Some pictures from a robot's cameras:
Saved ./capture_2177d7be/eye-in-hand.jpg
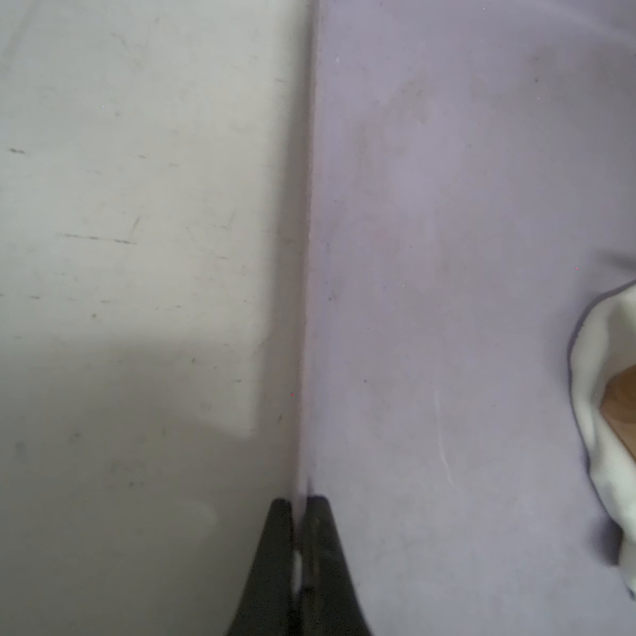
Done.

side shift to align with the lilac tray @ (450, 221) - right: 5.2 cm
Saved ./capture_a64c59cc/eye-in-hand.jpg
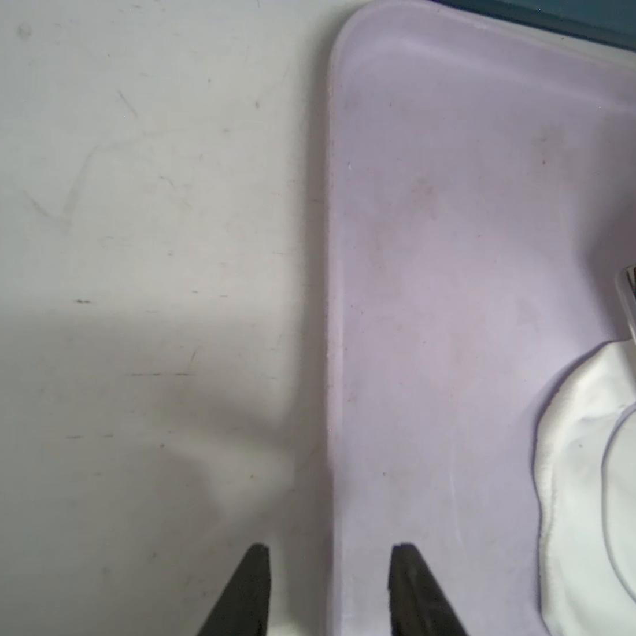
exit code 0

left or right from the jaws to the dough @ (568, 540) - right
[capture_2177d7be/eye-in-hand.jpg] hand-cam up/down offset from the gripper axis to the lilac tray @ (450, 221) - up: 6.0 cm
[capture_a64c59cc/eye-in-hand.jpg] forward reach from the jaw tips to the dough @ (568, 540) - 3.2 cm
